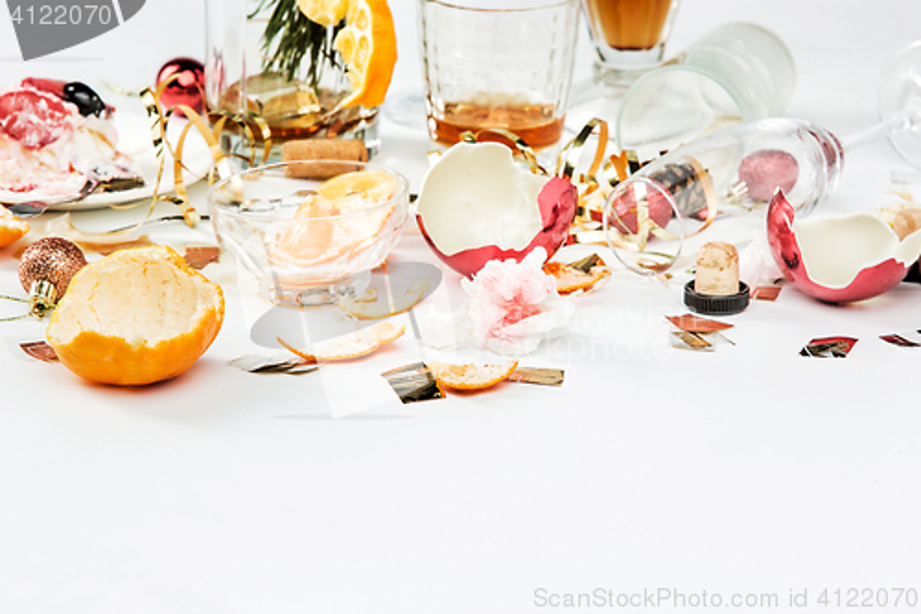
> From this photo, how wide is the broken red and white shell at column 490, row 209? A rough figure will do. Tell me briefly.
7 centimetres, roughly.
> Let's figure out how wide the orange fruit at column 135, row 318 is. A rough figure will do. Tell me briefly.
7 centimetres, roughly.
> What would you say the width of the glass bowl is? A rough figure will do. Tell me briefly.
Somewhere near 9 centimetres.
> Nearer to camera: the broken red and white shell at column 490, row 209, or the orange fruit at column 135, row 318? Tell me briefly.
It looks like the orange fruit is nearer.
